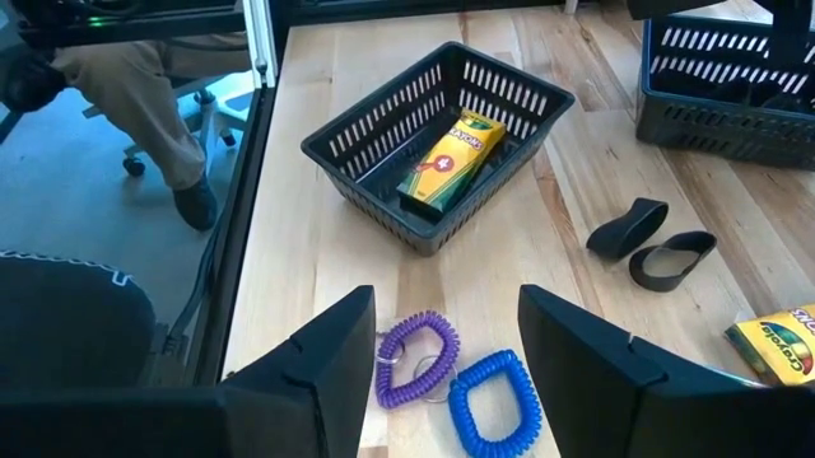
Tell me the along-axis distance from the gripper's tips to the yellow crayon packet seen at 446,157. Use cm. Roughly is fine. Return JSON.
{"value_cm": 21}
